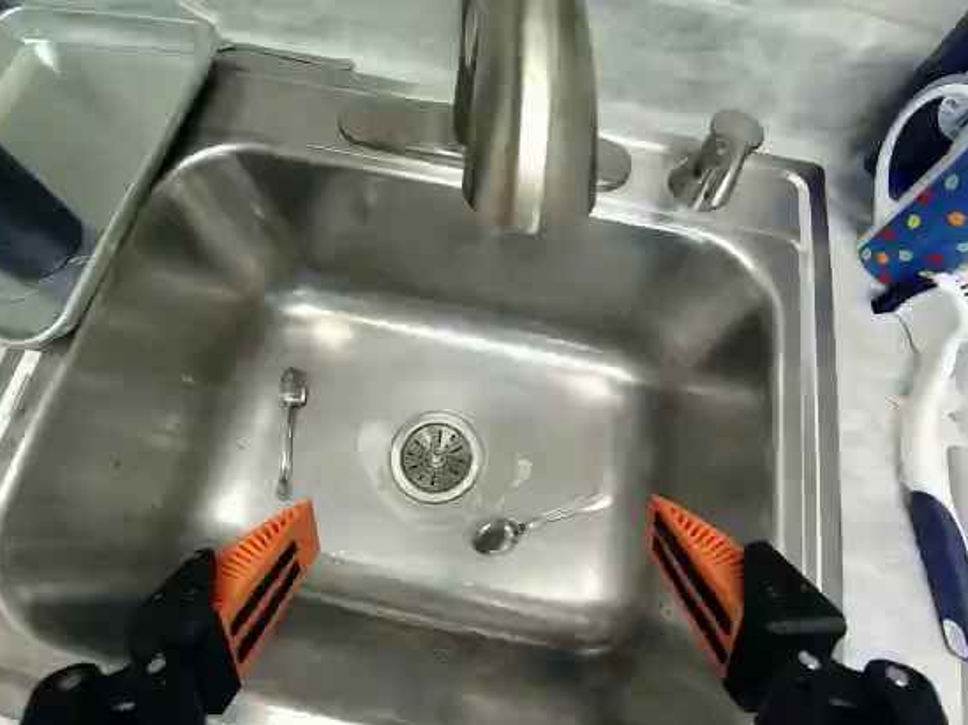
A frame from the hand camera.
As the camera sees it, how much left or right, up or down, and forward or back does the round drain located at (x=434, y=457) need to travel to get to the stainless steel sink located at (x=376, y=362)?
3.0 in to the left; 4.7 in up; 0.8 in forward
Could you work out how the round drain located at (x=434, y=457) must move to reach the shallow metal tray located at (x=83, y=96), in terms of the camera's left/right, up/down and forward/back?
12.5 in to the left; 13.9 in up; 5.2 in back
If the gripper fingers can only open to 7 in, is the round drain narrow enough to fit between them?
Yes
